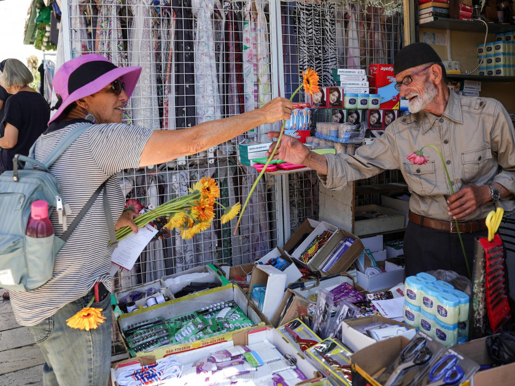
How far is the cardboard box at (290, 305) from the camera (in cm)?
246.7
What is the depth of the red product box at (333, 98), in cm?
324.8
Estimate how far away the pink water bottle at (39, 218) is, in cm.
133.3
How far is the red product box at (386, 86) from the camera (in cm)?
344.9
